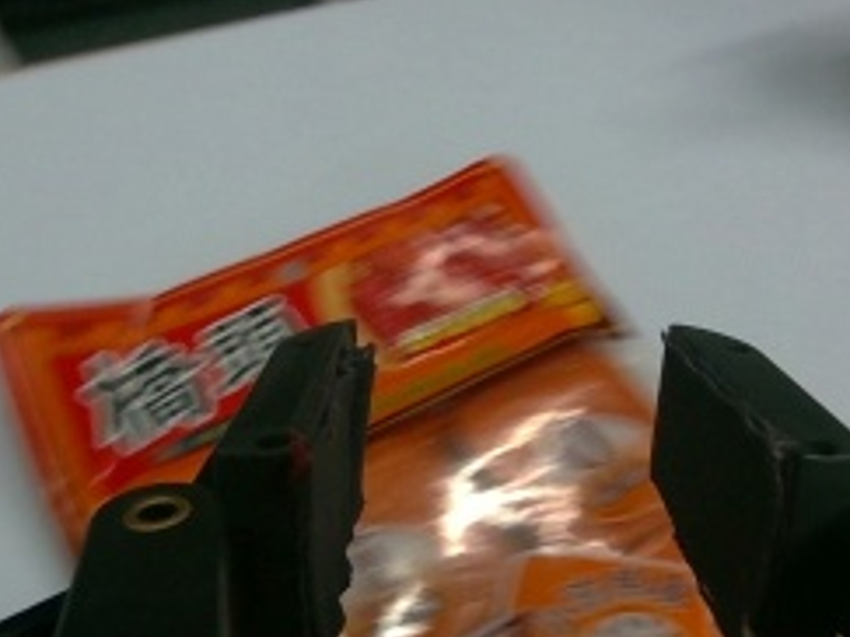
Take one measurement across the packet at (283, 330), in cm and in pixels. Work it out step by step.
True size ≈ 18.2 cm
Opposite edges: (25, 435), (547, 223)
Apparent size = √((547 − 25)² + (435 − 223)²) = 563 px
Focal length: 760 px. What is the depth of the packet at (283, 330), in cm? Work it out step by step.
Depth = focal length × true size / apparent size = 760 × 18.2 / 563 = 24.6 cm
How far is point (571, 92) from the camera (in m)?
0.385
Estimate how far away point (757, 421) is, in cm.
8.0
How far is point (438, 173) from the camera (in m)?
0.326
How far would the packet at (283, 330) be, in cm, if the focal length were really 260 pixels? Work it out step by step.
Depth = focal length × true size / apparent size = 260 × 18.2 / 563 = 8.4 cm
